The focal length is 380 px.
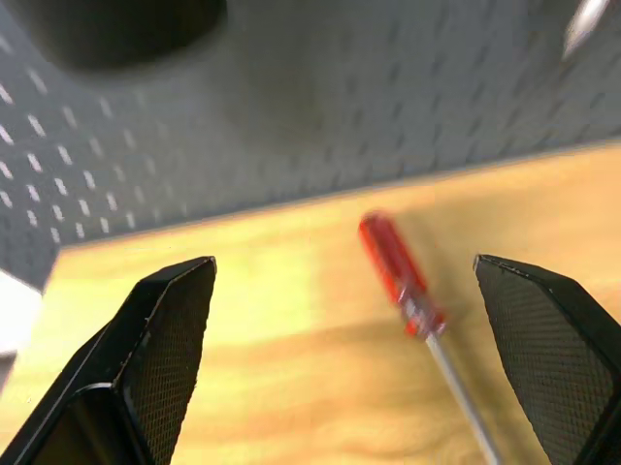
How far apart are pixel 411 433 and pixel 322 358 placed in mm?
60

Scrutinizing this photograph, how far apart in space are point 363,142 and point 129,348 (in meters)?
0.239

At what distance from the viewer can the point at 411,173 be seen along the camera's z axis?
289 mm

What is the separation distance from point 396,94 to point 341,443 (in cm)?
20.5

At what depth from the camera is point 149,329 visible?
2.53 inches

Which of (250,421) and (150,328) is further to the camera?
(250,421)

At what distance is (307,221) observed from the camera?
0.918 ft

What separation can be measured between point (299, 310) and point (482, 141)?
17.7 cm

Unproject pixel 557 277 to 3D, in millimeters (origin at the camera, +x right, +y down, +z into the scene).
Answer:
(51, 9, 78)

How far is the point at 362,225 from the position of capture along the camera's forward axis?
25.9 cm

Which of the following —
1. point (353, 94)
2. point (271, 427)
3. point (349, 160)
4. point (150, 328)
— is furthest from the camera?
point (349, 160)

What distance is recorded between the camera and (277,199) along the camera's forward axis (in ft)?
1.042

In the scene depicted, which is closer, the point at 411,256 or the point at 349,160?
the point at 411,256

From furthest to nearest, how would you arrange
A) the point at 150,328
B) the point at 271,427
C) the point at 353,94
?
the point at 353,94
the point at 271,427
the point at 150,328

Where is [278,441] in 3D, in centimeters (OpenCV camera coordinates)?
(-1.7, 10.8, 19.8)

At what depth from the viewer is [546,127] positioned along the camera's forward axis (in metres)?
0.262

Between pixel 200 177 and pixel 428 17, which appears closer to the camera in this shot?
pixel 428 17

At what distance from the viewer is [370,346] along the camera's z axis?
215 millimetres

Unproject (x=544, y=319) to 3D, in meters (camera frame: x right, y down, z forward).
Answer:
(0.045, 0.016, 0.073)

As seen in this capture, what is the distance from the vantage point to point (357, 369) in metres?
0.209

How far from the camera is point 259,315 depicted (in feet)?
0.800

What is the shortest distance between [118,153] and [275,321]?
16.6 cm

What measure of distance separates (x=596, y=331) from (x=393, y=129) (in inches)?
8.65
